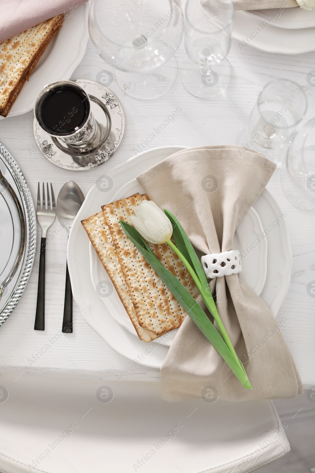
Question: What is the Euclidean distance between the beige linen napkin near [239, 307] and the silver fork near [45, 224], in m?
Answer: 0.279

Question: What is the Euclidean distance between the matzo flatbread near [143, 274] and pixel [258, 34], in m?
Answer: 0.350

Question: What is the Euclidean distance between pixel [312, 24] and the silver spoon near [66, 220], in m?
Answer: 0.409

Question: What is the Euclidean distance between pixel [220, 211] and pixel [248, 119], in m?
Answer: 0.145

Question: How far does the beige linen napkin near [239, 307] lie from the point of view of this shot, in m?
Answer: 0.446

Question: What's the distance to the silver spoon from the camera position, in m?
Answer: 0.511

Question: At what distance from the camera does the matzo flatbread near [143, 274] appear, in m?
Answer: 0.472

